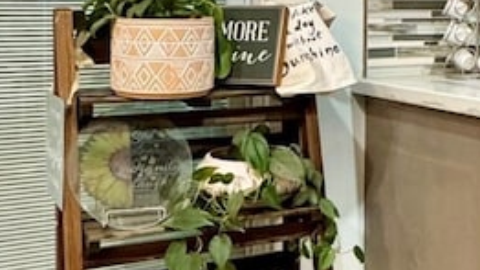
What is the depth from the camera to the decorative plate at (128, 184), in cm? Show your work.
Edges: (77, 177), (192, 177)
Actual size across the view ~ 18.4 cm
Size in pixels = 192 - 77 = 115 px
Focal length ~ 800 px
Depth = focal length * actual size / size in pixels = 800 * 18.4 / 115 = 128.0 cm
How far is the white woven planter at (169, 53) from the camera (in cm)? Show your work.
Edges: (109, 59), (216, 59)
Actual size across the view ~ 16.4 cm
Size in pixels = 216 - 109 = 107 px
Depth = focal length * actual size / size in pixels = 800 * 16.4 / 107 = 122.6 cm
